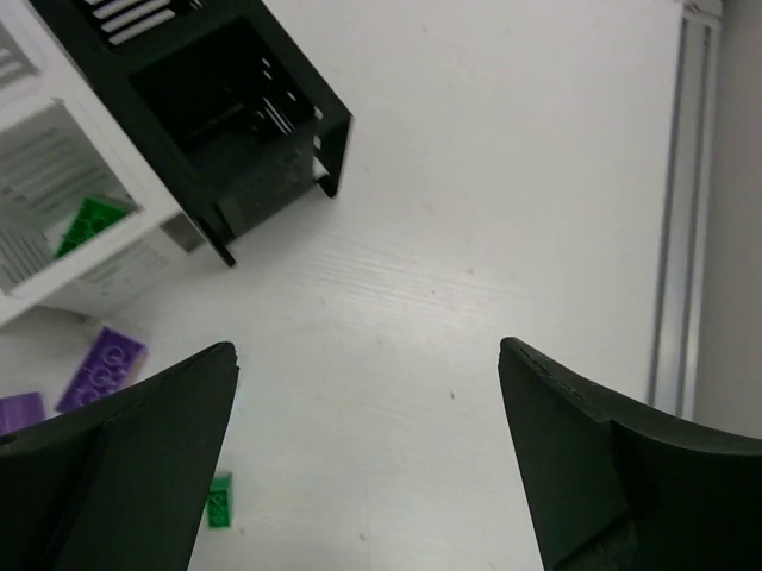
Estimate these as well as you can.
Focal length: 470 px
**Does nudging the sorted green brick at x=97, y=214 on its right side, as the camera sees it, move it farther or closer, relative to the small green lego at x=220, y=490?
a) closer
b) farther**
b) farther

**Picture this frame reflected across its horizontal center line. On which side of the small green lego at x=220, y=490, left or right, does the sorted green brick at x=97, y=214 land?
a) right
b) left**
b) left

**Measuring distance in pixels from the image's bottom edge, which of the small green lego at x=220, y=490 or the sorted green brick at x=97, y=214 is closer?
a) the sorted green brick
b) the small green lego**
b) the small green lego

